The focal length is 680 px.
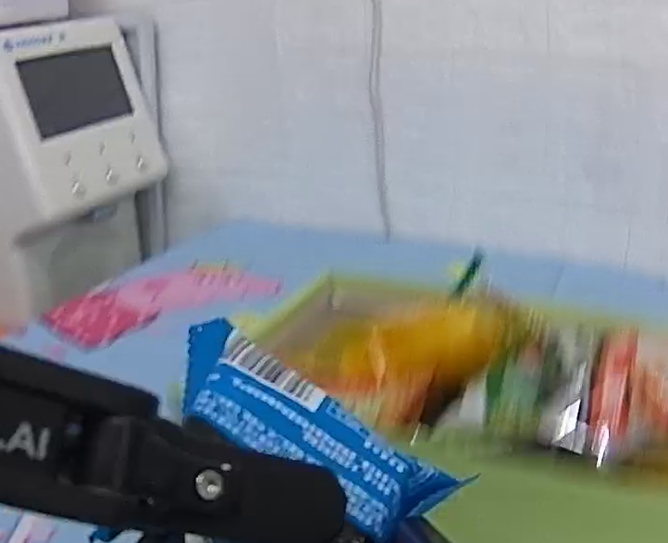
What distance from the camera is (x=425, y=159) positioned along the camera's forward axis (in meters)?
0.759

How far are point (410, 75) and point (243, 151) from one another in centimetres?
23.5

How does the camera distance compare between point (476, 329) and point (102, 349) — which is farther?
point (102, 349)

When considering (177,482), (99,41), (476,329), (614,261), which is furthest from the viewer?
(99,41)

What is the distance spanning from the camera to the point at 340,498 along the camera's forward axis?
119 mm

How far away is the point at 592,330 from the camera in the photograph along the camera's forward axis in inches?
14.27

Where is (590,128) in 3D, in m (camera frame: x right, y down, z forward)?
(0.266, -0.154, 0.673)

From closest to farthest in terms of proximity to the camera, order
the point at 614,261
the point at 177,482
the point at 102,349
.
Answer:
the point at 177,482
the point at 102,349
the point at 614,261

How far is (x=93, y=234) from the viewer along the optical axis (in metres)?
0.831

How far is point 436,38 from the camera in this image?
70.9cm

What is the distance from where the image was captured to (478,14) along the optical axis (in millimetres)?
682

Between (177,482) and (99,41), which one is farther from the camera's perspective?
(99,41)

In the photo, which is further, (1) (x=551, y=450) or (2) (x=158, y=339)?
(2) (x=158, y=339)

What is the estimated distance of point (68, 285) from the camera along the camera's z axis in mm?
806

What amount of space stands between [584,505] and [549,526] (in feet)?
0.055

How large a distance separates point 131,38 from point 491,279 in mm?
543

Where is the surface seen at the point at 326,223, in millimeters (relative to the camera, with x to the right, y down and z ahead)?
(-9, -58, 833)

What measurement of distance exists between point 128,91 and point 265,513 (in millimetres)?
801

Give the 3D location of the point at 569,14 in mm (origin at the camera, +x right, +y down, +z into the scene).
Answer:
(242, -267, 644)

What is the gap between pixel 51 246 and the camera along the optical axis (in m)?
0.766

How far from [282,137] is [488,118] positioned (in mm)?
249

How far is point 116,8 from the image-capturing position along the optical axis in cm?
85.0

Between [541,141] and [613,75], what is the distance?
0.354 ft
